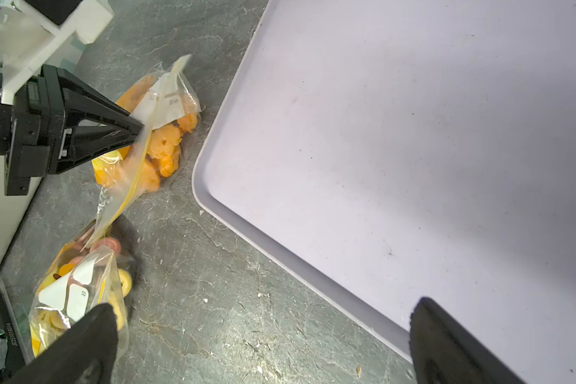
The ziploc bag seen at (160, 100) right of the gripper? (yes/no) no
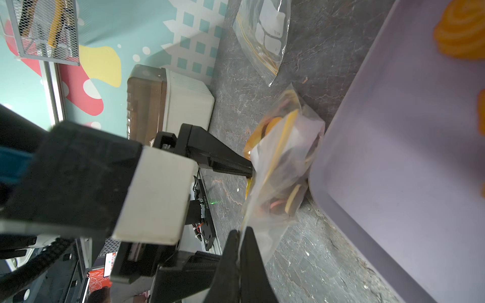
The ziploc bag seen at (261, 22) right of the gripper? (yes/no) yes
